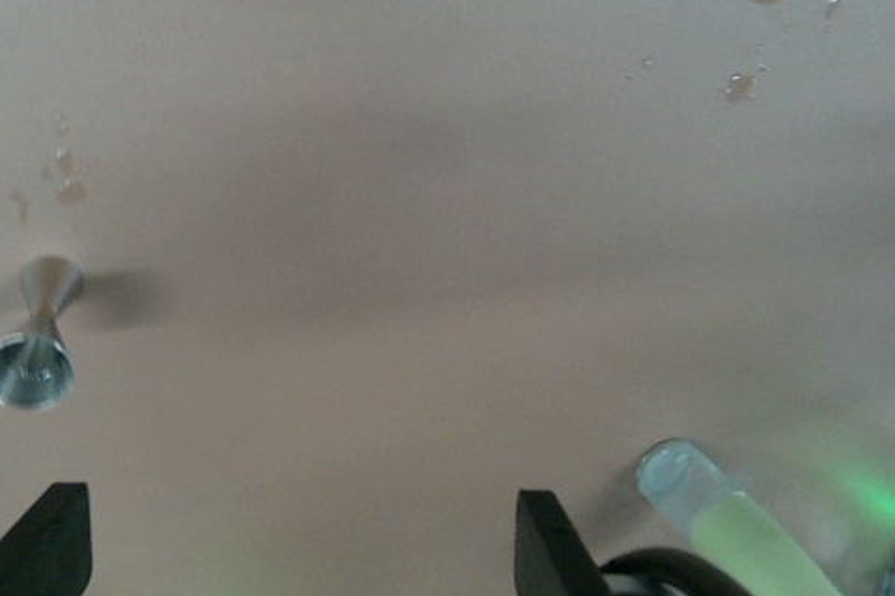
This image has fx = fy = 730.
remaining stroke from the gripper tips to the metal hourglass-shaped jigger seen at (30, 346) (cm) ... 23
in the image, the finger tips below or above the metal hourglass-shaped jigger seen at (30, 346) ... below
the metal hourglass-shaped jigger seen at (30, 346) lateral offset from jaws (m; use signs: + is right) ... -0.17
